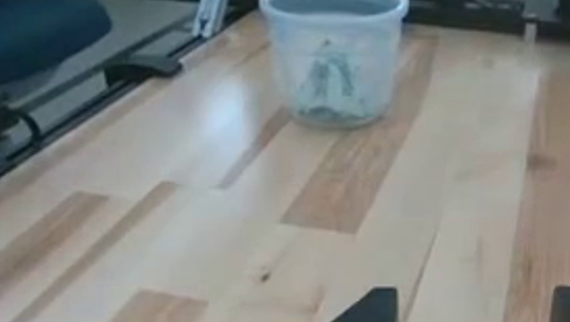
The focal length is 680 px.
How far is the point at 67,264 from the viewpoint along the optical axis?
0.37 m

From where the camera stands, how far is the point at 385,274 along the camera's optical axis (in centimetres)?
33.9

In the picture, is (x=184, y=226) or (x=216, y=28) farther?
(x=216, y=28)

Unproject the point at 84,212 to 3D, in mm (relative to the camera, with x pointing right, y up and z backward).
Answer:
(-111, -30, -410)

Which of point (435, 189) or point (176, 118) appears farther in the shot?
point (176, 118)

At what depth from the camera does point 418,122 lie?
49.9 cm

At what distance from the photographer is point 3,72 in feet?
4.56

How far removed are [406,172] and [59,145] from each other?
235 mm

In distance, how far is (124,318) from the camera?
32.4cm

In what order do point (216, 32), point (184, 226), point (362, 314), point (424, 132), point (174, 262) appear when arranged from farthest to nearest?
1. point (216, 32)
2. point (424, 132)
3. point (184, 226)
4. point (174, 262)
5. point (362, 314)

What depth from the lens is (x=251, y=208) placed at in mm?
404

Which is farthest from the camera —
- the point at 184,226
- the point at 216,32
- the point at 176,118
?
the point at 216,32

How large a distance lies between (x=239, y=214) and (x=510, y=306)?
0.541ft

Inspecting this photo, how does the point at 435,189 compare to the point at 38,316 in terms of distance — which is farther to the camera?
the point at 435,189

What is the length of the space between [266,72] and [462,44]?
197 mm

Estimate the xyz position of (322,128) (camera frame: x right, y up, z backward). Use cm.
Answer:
(2.9, 2.3, -49.6)

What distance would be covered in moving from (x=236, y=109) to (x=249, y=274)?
0.692 feet

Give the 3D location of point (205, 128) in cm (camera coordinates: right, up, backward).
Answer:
(-5.4, 2.2, -50.5)

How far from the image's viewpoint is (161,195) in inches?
16.63

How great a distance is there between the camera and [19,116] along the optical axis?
0.50 metres

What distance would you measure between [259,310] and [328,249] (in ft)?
0.19

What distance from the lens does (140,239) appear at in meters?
0.38

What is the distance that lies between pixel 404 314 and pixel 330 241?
0.07 m
